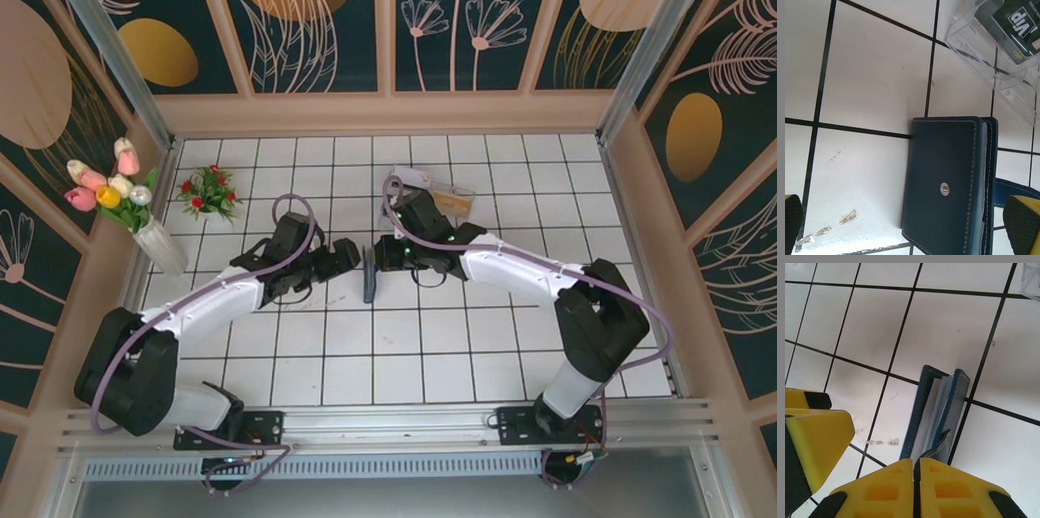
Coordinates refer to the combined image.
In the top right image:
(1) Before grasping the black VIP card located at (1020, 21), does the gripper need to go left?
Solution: No
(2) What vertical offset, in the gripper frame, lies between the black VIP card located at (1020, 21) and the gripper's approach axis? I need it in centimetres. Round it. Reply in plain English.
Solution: A correction of 8 cm up.
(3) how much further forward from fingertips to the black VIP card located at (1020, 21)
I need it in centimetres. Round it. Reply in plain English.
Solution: 16 cm or so.
